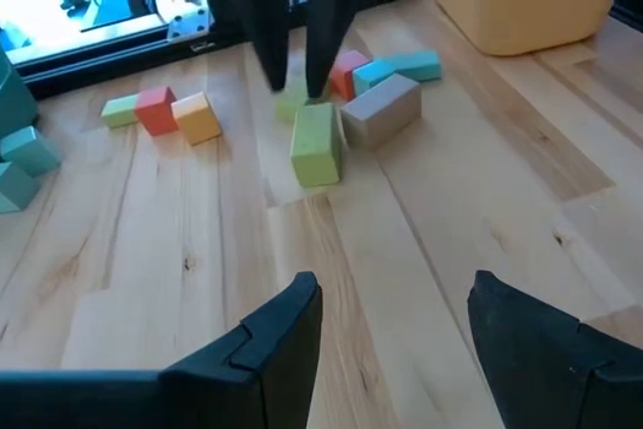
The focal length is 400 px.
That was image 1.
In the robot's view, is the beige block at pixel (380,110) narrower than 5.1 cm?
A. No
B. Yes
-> B.
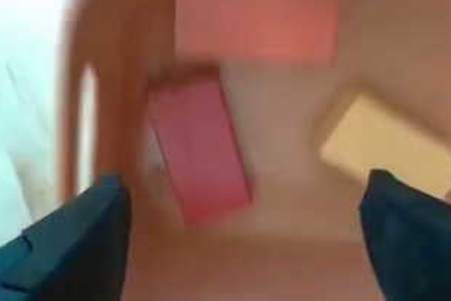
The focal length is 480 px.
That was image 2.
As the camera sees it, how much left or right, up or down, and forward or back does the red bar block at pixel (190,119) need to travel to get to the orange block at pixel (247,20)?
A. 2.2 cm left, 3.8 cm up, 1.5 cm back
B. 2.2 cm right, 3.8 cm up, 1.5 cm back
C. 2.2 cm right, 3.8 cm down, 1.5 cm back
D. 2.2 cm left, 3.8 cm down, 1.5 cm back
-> B.
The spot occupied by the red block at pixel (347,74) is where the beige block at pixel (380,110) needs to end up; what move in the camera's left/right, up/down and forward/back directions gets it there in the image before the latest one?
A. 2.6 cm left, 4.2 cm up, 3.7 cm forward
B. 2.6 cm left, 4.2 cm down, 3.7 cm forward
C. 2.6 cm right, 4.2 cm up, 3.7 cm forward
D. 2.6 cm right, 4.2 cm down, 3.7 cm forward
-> A.
